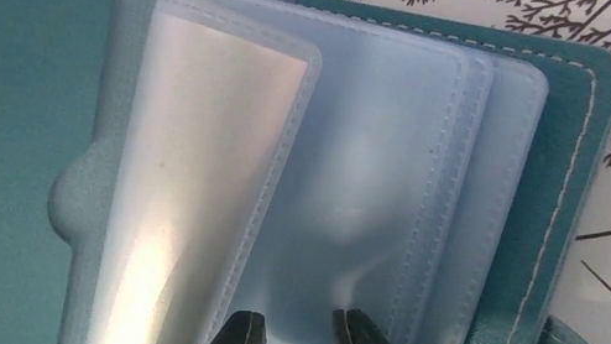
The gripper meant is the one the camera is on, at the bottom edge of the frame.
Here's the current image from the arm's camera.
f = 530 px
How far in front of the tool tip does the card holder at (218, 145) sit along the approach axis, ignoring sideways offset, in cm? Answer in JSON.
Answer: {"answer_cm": 2.0}
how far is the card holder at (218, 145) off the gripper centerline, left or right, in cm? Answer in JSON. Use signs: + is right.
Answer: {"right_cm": -1.7}
